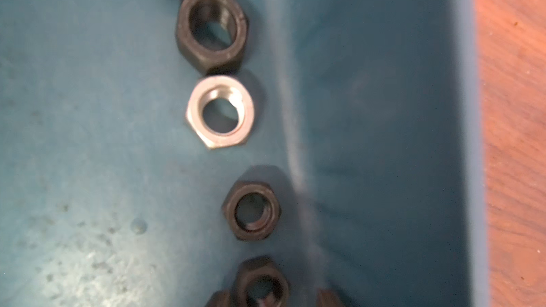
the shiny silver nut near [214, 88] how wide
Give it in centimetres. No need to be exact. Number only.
3

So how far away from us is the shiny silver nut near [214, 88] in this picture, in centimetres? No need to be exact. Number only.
9

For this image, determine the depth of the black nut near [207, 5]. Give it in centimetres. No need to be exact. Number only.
9

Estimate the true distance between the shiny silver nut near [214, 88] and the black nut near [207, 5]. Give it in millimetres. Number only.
29

